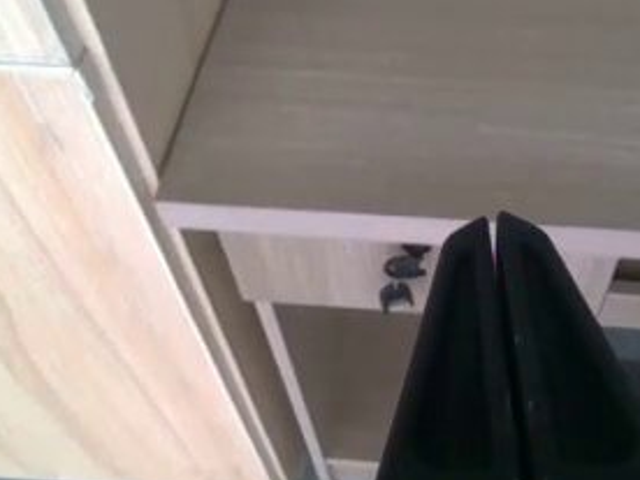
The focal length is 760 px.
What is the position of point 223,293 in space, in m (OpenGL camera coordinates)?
(-0.083, -0.048, -0.688)

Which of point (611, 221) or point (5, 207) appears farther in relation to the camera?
point (5, 207)

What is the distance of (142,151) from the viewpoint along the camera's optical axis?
20.48 inches

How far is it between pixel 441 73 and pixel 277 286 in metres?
0.21

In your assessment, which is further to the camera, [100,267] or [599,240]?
[100,267]

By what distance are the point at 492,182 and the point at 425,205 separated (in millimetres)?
50

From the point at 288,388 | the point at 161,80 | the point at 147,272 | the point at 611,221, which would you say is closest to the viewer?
the point at 611,221

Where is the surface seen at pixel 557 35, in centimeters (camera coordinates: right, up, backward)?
(18.9, 16.2, -59.1)

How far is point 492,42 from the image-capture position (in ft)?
1.94

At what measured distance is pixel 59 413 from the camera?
872mm

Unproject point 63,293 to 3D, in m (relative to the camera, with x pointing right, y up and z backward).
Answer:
(-0.207, -0.045, -0.651)

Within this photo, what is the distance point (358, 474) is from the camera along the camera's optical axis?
3.555 feet

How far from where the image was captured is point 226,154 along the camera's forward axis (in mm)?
548

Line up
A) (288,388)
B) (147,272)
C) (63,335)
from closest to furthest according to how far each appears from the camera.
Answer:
(147,272) → (63,335) → (288,388)

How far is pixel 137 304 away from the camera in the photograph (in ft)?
2.13

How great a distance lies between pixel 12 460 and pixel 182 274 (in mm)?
563

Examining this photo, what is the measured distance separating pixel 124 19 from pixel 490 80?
26.1 centimetres

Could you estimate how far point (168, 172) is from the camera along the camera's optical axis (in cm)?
54.5

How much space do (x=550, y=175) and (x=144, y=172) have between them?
0.28 meters

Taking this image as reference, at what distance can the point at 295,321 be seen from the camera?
794 mm

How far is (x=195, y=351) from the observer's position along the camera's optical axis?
28.00 inches

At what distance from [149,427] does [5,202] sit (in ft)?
1.31

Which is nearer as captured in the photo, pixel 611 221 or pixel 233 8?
pixel 611 221
